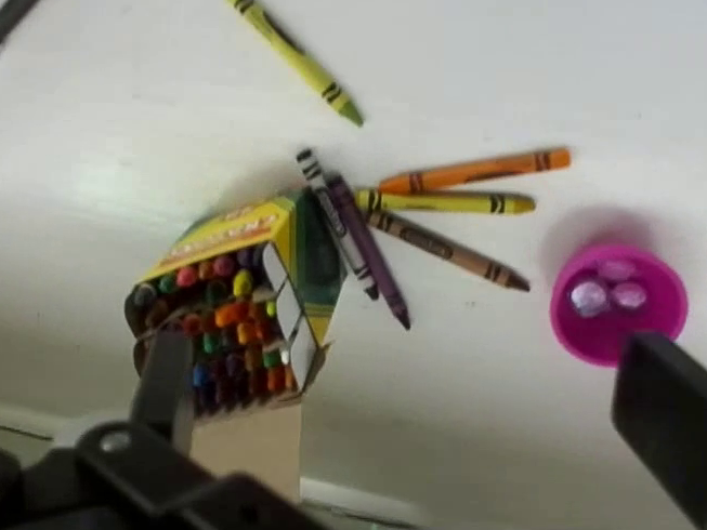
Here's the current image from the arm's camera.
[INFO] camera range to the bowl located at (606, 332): 40.6 cm
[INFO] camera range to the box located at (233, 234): 36.4 cm
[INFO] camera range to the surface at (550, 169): 39.7 cm
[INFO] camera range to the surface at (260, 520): 9.0 cm
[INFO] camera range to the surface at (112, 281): 46.4 cm
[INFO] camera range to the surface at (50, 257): 46.3 cm
